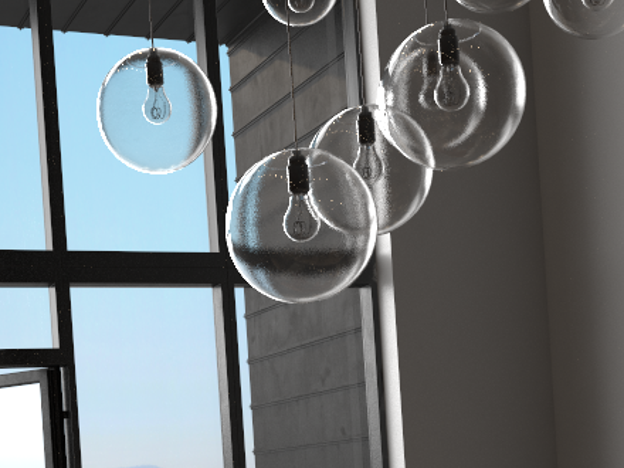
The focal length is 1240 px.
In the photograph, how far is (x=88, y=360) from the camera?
19.7ft

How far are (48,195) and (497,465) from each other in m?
2.72

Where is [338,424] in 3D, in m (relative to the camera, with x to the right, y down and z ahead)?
(0.14, 0.99, 6.54)

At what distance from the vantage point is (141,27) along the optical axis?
6.51 m

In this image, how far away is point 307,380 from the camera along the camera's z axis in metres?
6.52

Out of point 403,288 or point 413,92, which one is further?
point 403,288

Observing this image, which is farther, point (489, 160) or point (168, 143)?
point (489, 160)

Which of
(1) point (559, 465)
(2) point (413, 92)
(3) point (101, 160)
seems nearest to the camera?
(2) point (413, 92)

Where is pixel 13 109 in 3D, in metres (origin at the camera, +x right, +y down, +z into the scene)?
(-1.43, -0.59, 6.12)

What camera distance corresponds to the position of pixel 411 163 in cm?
233

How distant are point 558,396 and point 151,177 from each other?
97.4 inches

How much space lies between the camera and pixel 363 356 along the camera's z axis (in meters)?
6.70

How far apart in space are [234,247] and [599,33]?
0.80m

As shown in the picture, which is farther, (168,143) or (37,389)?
(37,389)

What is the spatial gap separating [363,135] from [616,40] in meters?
4.58

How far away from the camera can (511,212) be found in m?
6.97

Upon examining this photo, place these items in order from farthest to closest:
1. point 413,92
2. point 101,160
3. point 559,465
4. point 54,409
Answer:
point 559,465 → point 101,160 → point 54,409 → point 413,92

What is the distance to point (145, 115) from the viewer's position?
8.04ft

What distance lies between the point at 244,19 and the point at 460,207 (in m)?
1.48

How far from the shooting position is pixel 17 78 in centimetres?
616

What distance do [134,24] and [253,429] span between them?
6.88 feet

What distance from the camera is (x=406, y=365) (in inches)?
256

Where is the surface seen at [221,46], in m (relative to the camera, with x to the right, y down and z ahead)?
(-0.47, -0.94, 6.70)
